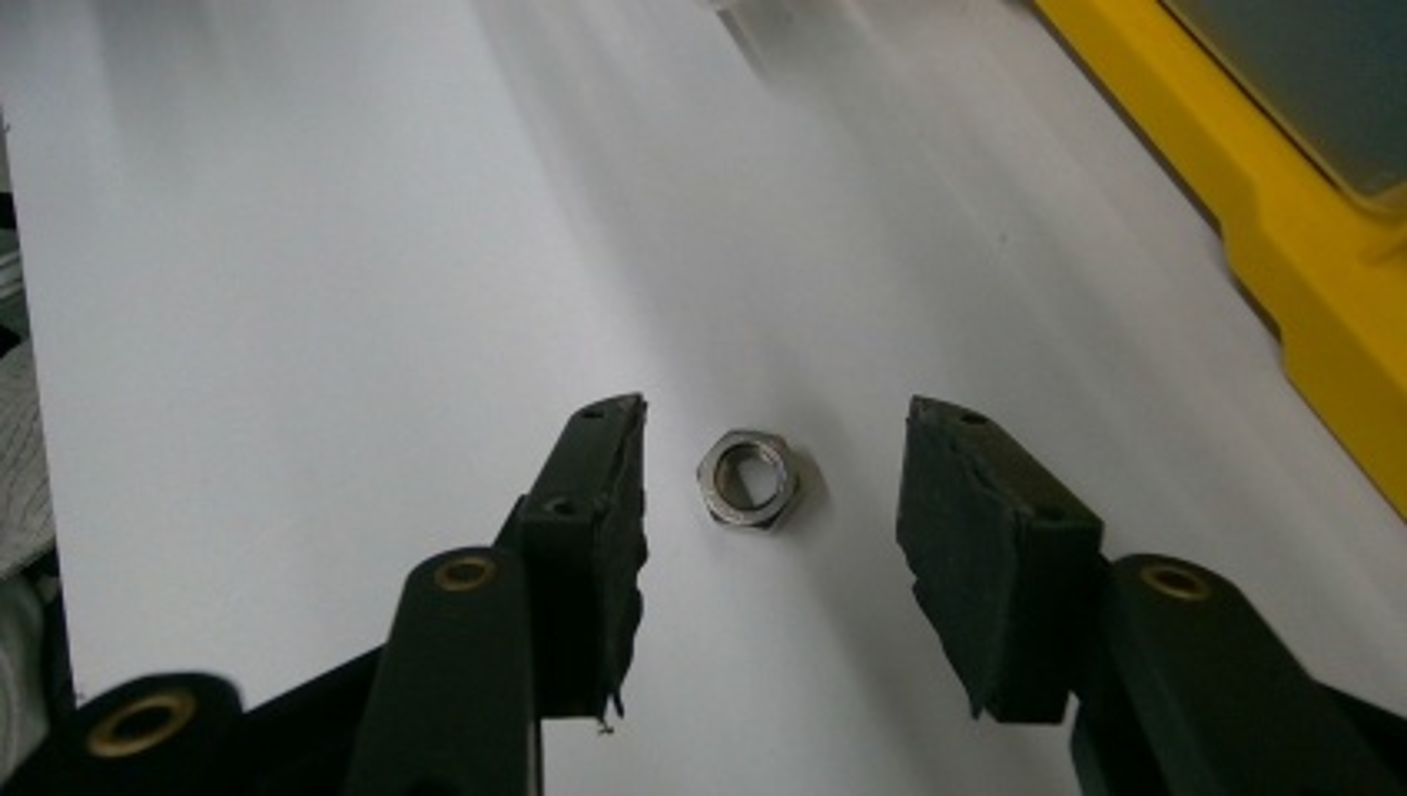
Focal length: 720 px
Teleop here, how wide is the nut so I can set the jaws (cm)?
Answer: 2.1
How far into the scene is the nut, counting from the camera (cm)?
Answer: 15.5
